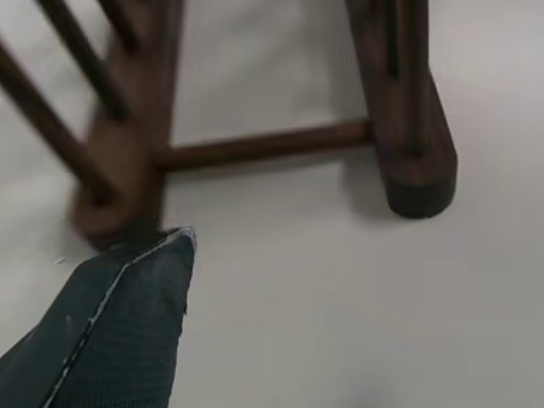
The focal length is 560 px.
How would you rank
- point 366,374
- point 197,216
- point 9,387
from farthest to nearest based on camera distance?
point 197,216 > point 366,374 > point 9,387

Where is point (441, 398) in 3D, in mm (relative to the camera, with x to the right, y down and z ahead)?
(45, 52, 142)

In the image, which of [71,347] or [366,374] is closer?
[71,347]

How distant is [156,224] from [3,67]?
7.2 centimetres

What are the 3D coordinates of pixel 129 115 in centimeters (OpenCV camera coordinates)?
(-5.4, -3.4, 21.7)

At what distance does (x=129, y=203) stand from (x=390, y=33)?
0.104 metres

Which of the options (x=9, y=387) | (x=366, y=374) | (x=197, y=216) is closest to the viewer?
(x=9, y=387)

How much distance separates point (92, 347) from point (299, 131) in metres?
0.147

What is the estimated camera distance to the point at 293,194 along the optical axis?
197mm

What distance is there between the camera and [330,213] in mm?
190

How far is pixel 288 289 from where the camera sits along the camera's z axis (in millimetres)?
176

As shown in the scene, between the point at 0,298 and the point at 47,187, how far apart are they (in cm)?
4.8

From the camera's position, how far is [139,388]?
7.8cm

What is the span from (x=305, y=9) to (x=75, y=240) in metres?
0.143

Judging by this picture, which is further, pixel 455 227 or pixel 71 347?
pixel 455 227

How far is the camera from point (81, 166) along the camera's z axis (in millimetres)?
185

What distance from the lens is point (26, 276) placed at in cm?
20.3

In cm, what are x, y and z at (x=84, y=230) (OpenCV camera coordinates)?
(-6.3, 0.9, 19.6)

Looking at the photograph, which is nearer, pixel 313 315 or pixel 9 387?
pixel 9 387

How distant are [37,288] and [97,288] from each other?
0.138 m

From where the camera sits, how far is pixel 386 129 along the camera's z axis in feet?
0.607

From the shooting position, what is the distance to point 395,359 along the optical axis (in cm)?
15.4

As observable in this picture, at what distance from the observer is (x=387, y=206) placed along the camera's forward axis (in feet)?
0.609
